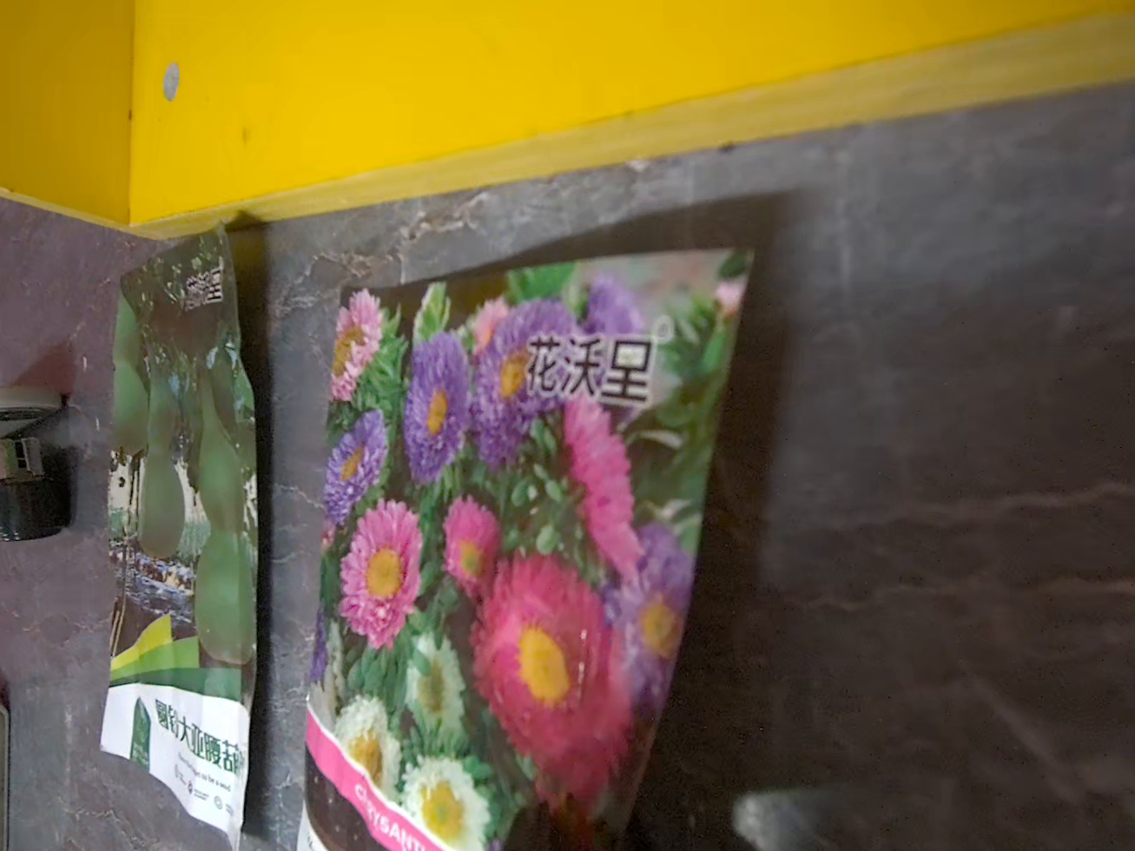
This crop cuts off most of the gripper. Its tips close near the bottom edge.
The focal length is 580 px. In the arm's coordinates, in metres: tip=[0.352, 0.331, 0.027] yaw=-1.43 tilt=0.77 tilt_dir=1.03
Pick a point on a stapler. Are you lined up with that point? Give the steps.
Stapler: at (9, 493)
Where the gripper would land, going straight down: (572, 842)
Gap right in the picture ≈ -0.297 m
Gap up in the picture ≈ 0.054 m
Picture right, in the arm's axes = (cos(yaw), sin(yaw)) = (cos(-1.43), sin(-1.43)) = (0.140, -0.990)
Picture up, in the arm's axes = (-sin(yaw), cos(yaw)) = (0.990, 0.140)
Move = gap right * picture right + gap up * picture up = -0.297 * (0.140, -0.990) + 0.054 * (0.990, 0.140) = (0.012, 0.302) m
Goal = tip + move = (0.352, 0.331) + (0.012, 0.302) = (0.364, 0.633) m
Length of the move = sqrt(0.012^2 + 0.302^2) = 0.302 m
Lined up (within 0.02 m)? 0.302 >= 0.02, so no
